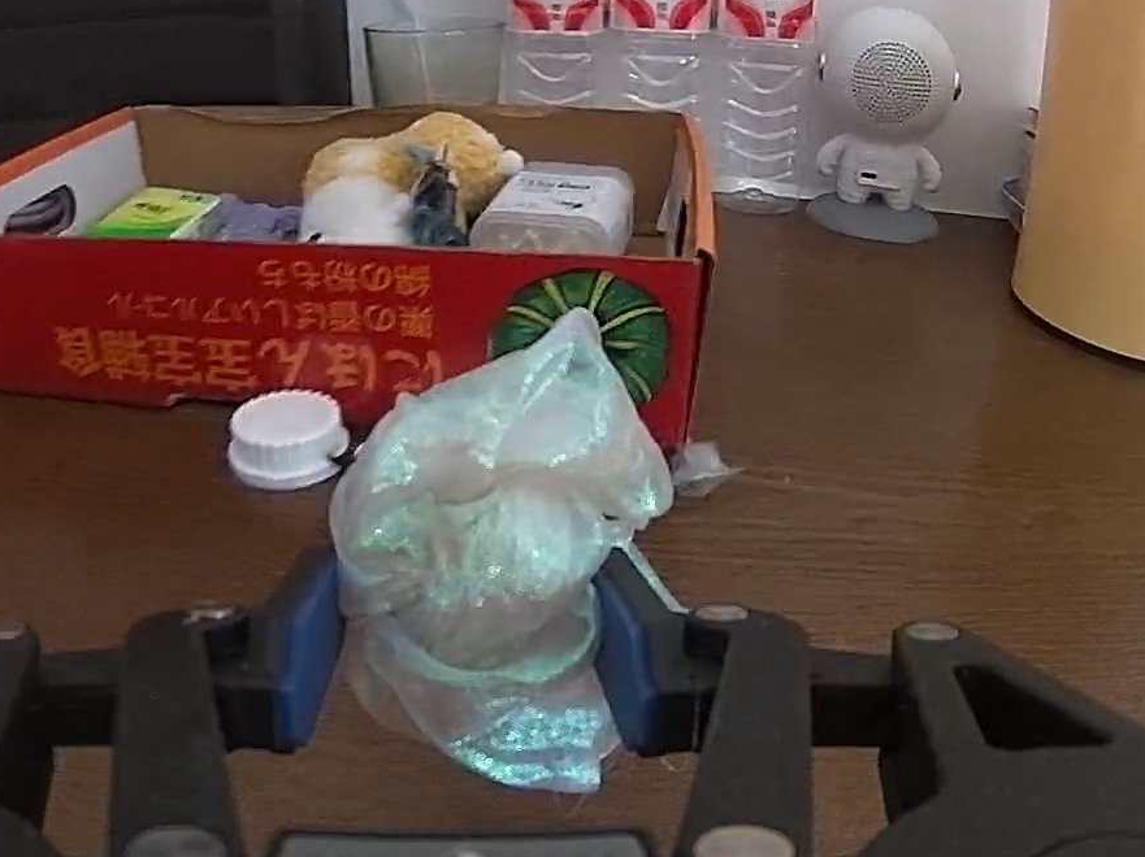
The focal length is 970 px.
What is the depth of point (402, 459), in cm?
13.0
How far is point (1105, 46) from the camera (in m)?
0.343
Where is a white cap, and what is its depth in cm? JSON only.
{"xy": [291, 438], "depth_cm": 30.3}
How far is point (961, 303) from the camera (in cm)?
42.9
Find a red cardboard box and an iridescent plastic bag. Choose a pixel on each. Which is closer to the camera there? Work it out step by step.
Red cardboard box: pixel (39, 314), depth ≈ 34.1 cm
Iridescent plastic bag: pixel (478, 514), depth ≈ 12.5 cm
Comparison: 12.5 < 34.1
Closer to the camera: iridescent plastic bag
